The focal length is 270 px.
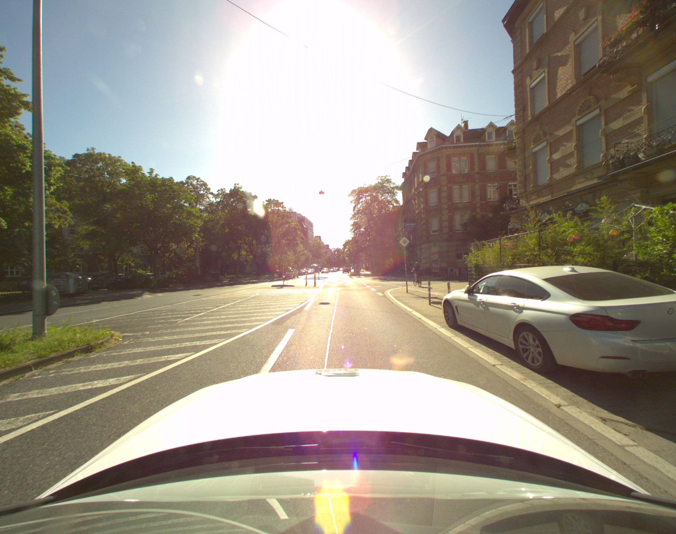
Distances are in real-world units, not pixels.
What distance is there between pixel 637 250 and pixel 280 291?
50.5 feet

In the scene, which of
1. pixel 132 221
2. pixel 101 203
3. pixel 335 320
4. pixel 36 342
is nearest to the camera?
pixel 36 342

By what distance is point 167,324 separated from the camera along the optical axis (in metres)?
7.33

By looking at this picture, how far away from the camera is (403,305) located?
10652 millimetres

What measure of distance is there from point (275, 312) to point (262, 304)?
89.7 inches

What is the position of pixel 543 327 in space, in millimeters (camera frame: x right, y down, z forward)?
(2756, 803, 3714)

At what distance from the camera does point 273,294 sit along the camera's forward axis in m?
15.8

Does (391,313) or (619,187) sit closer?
(391,313)

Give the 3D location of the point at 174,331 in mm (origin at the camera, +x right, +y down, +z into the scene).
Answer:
(-3912, 1518, 6435)

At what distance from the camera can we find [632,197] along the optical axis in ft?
32.0

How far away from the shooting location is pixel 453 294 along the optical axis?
657 centimetres

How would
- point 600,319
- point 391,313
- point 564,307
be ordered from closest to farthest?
point 600,319
point 564,307
point 391,313

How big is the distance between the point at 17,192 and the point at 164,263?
70.9ft

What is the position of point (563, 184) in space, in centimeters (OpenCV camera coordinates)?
(1065, -383, 1307)

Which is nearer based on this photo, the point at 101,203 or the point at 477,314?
the point at 477,314

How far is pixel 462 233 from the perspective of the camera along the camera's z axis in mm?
32900

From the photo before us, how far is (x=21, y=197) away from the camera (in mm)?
15590

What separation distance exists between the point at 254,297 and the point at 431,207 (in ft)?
90.2

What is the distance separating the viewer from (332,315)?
28.2ft

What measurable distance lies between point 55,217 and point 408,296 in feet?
93.1

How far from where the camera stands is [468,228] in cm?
2925

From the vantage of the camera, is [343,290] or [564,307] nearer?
[564,307]

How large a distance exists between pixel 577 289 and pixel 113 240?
35.4m
